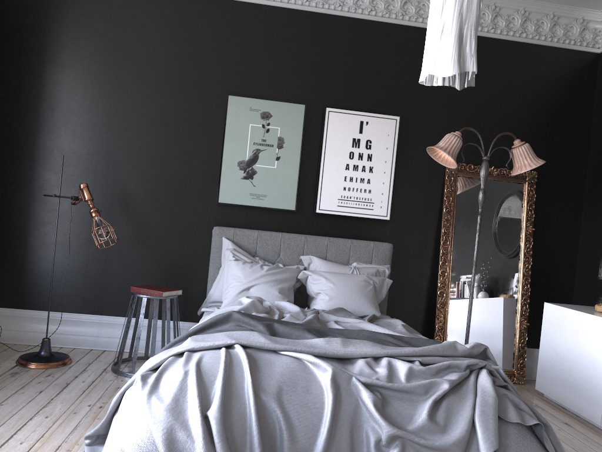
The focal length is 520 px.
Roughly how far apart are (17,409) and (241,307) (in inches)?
62.8

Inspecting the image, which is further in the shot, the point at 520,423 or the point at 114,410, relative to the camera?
the point at 114,410

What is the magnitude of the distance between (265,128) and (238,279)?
159 cm

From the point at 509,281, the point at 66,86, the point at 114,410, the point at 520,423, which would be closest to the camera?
the point at 520,423

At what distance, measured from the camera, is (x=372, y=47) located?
5283 millimetres

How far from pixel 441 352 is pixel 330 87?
3.17 m

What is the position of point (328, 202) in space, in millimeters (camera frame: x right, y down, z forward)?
(274, -343, 5228)

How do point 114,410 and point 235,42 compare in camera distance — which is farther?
point 235,42

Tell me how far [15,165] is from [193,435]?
12.3 ft

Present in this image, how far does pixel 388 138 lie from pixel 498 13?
1.74 m

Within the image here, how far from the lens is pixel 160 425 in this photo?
2361mm

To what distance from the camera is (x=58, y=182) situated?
499cm

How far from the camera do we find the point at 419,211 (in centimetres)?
538

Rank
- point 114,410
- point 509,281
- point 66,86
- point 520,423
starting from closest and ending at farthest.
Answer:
point 520,423
point 114,410
point 66,86
point 509,281

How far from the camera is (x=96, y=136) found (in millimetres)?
5015

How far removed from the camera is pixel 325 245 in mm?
5122

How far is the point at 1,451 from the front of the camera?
283 centimetres

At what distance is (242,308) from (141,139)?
93.4 inches

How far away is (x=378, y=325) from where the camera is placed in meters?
4.02

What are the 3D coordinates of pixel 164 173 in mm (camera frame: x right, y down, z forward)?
(-1330, -616, 5094)

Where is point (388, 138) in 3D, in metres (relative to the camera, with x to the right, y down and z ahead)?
(0.89, -0.99, 5.27)

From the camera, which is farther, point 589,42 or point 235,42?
point 589,42

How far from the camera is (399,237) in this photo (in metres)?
5.37
